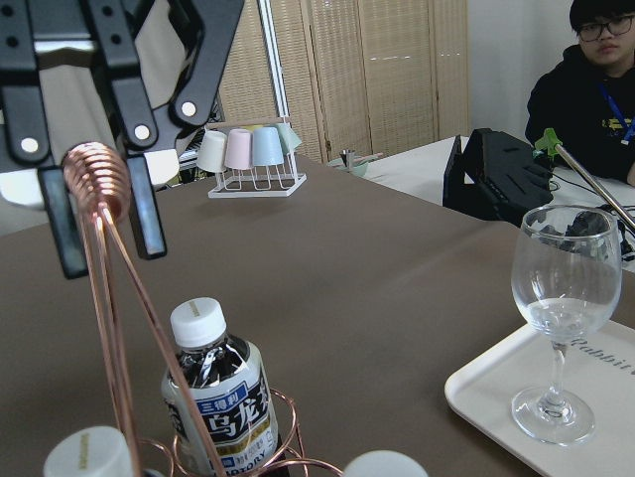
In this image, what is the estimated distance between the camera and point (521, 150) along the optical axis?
3.241 ft

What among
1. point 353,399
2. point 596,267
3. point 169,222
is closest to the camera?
point 596,267

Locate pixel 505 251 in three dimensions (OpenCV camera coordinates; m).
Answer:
(0.287, 0.023, 0.705)

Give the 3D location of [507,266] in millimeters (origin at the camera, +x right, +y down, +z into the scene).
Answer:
(274, 43, 666)

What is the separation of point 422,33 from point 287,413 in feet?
7.172

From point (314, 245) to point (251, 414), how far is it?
55.7 centimetres

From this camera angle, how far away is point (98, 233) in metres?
0.170

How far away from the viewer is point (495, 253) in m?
0.707

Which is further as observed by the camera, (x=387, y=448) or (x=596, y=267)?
(x=387, y=448)

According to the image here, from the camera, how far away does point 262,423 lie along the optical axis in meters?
0.293

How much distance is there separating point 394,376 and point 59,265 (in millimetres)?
743

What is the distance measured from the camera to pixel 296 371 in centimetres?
53.4

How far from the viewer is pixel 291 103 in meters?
1.868

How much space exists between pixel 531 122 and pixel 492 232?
0.912 meters

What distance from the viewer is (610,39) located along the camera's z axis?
1.269 metres

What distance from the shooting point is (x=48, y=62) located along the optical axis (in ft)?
0.607

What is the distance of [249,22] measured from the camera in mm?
1757

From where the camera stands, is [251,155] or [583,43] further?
[583,43]

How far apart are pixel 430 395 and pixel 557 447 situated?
0.121m

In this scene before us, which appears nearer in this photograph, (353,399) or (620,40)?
(353,399)

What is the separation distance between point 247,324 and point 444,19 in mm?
2175

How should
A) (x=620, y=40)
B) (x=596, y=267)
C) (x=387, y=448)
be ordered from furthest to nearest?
(x=620, y=40) → (x=387, y=448) → (x=596, y=267)

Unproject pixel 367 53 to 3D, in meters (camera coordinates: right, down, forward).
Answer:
(0.227, -0.851, 2.127)
